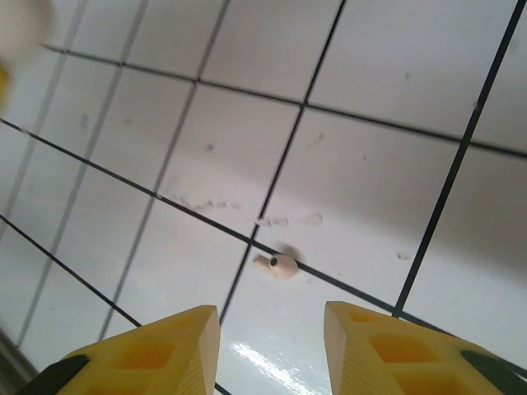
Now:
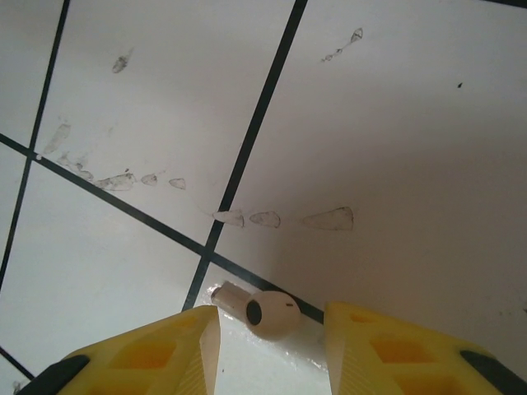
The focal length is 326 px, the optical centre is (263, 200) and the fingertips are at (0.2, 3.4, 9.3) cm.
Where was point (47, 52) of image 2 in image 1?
[165, 145]
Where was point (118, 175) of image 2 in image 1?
[204, 203]
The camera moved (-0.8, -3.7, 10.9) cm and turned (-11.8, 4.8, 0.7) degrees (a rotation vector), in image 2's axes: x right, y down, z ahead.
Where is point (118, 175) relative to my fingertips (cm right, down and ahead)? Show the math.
Same point in image 1: (204, 203)
Lens distortion: small
Without the rotation = (204, 203) rotated by (11.8, -4.8, -0.7) degrees = (173, 135)
Shift in x = 173 − 118 = 55 px
Pixels from centre = 173 − 263 = -90 px
Depth = (focal length × move right − pixels from centre × move ahead) ÷ shift = (326 × (-0.8) − (-90) × 10.9) ÷ 55 = (-260.8 − (-981)) ÷ 55 = 720.2 ÷ 55 = 13.1 cm
Right of the camera = (x − centre x) × depth ÷ focal length = (118 − 263) × 13.1 ÷ 326 = -5.8 cm
Down from the camera = (y − centre y) × depth ÷ focal length = (175 − 200) × 13.1 ÷ 326 = -1.0 cm
Offset = (right, down, depth) − fingertips = (-5.8, -1.0, 13.1) − (0.2, 3.4, 9.3) = (-6.0, -4.4, 3.8) cm
Between the fingers? no
